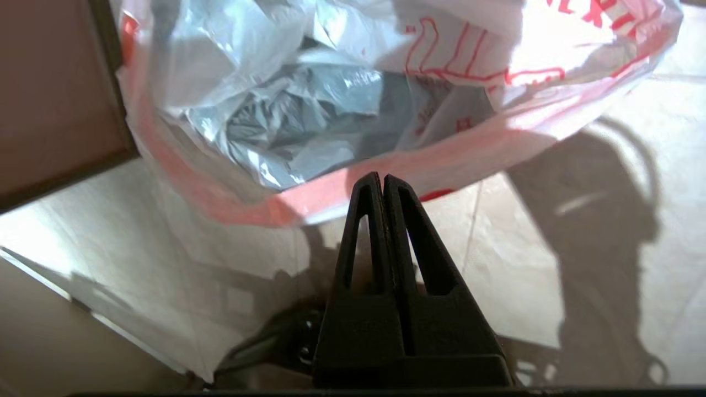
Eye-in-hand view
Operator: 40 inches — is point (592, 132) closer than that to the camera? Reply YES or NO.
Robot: YES
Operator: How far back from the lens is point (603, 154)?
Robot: I'd estimate 44.7 centimeters.
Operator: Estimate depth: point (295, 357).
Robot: That's 45.6 centimeters.
